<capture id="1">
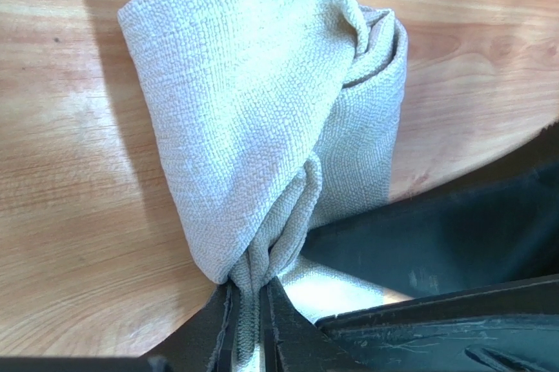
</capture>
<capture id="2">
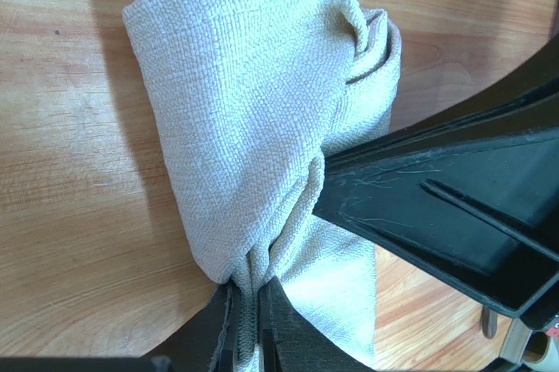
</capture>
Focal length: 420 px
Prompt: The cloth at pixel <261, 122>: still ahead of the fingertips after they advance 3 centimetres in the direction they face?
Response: Nope

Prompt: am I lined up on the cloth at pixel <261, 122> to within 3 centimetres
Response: Nope

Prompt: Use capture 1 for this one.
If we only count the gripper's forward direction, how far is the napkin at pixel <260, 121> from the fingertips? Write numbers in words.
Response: One centimetre

